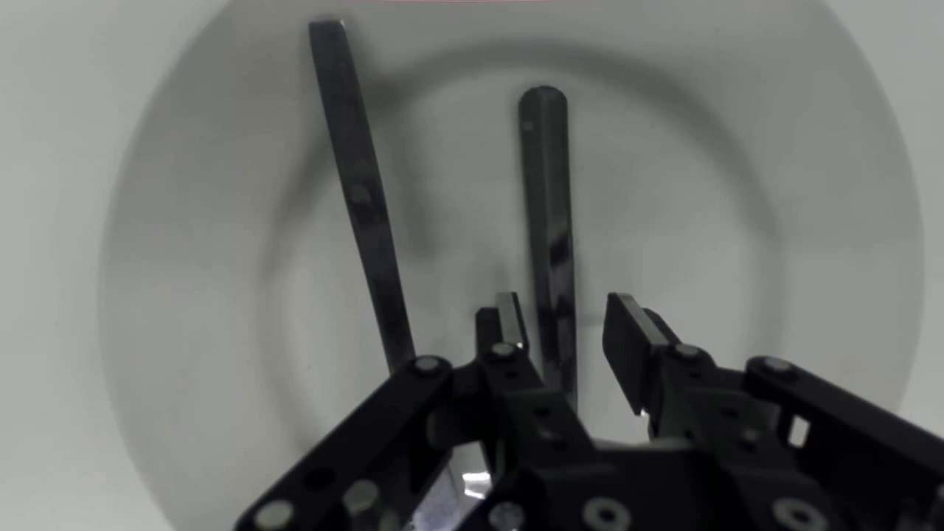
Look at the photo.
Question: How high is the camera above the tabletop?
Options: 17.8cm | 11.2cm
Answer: 17.8cm

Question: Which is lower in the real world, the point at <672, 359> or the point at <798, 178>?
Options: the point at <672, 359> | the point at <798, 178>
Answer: the point at <798, 178>

